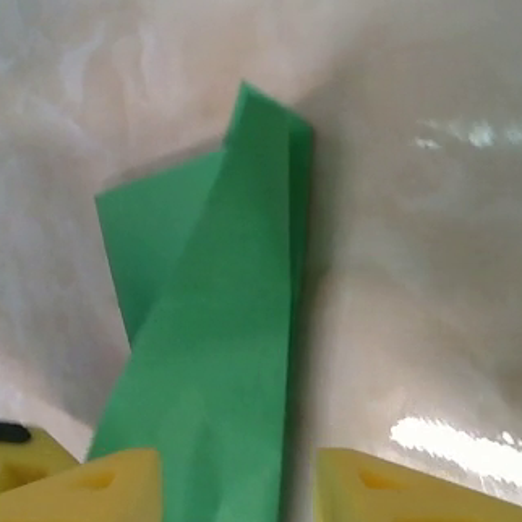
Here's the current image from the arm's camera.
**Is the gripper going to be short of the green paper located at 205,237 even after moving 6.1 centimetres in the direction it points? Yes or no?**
No.

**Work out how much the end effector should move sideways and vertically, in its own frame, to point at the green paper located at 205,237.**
0.6 centimetres left, 2.6 centimetres up.

